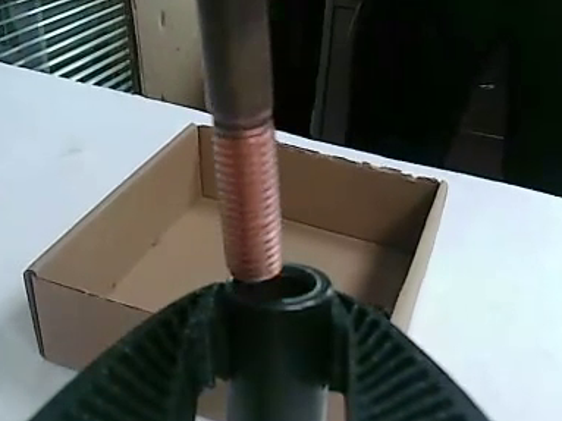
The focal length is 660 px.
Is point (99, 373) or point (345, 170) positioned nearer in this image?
point (99, 373)

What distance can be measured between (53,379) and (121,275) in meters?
0.072

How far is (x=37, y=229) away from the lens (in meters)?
0.384

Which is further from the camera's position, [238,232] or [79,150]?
[79,150]

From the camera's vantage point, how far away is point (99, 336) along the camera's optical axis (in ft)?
0.954

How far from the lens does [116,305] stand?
280mm

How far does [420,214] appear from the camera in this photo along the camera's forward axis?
39.2cm

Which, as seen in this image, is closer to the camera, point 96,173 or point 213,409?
point 213,409

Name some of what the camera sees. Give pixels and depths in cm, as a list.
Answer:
- black sleeve (282, 392): 12.6 cm

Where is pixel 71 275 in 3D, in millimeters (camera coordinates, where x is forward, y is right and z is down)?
(314, -99, 30)

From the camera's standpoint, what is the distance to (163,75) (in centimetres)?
146.5

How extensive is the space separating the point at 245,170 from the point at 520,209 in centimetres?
36.2

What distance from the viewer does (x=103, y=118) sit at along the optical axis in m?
0.512

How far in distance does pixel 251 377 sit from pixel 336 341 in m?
0.018

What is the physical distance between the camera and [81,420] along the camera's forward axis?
9.3cm

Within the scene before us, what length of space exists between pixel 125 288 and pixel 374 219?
5.99 inches

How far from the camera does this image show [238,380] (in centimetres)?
12.8

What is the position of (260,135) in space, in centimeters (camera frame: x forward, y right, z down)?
(10.9, -0.3, -1.2)
